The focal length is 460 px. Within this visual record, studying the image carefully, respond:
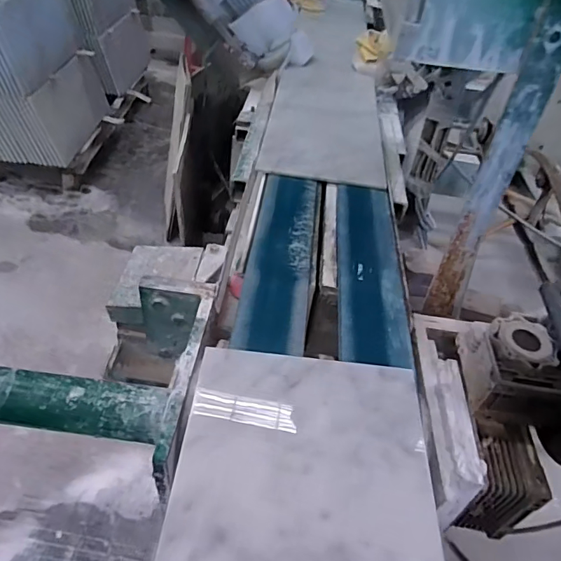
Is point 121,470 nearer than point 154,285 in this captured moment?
No

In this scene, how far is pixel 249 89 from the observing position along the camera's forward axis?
59.01 inches

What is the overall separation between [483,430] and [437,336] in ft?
0.569

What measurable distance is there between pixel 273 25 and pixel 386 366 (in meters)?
1.207

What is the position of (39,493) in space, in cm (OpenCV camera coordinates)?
(-61.0, 53.8, 117.0)

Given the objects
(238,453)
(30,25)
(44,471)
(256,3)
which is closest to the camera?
(238,453)

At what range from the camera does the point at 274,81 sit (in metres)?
1.390

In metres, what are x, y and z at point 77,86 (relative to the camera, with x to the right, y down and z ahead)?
(-0.828, -0.794, 1.891)

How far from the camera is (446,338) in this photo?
0.788 meters

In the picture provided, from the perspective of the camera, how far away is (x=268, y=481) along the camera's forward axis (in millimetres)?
534

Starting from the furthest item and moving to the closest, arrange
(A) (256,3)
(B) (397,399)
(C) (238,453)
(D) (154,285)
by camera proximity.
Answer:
(A) (256,3) > (D) (154,285) > (B) (397,399) > (C) (238,453)

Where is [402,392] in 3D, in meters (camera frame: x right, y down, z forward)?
(0.166, 0.153, 0.630)

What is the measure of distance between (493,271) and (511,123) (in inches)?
52.82

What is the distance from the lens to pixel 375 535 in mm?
495

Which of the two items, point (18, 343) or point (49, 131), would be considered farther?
point (49, 131)

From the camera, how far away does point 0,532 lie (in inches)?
42.68

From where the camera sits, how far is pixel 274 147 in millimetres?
1099

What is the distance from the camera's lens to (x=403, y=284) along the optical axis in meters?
0.803

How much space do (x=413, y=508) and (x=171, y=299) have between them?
50.3 centimetres

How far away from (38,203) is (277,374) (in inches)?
65.29

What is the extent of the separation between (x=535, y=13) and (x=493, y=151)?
0.551 ft

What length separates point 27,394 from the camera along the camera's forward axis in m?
0.700

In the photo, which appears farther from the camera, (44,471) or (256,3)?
(256,3)
